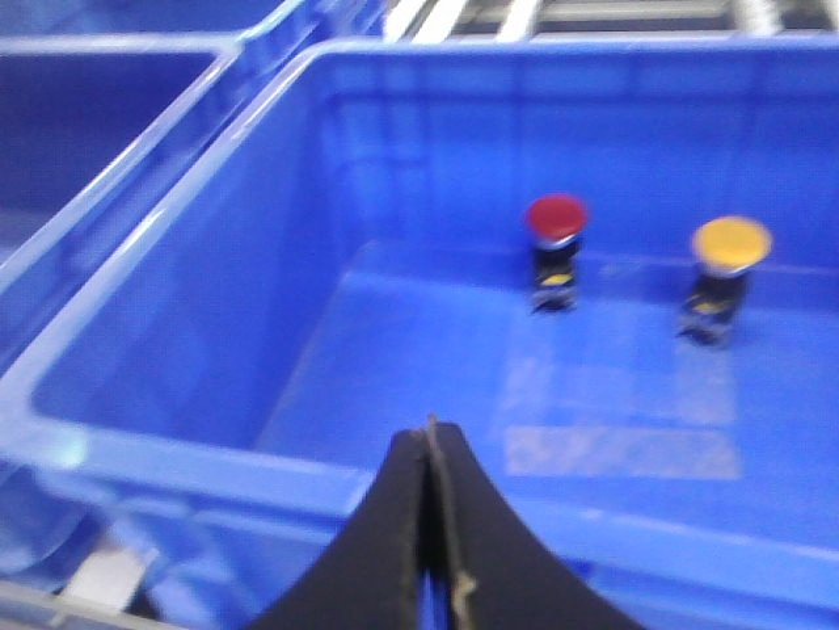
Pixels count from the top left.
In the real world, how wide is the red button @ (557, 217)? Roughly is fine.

around 4 centimeters

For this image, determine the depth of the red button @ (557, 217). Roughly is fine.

around 41 centimeters

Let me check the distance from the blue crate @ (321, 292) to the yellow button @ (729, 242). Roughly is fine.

around 27 centimeters

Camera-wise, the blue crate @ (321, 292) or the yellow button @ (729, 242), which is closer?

the yellow button

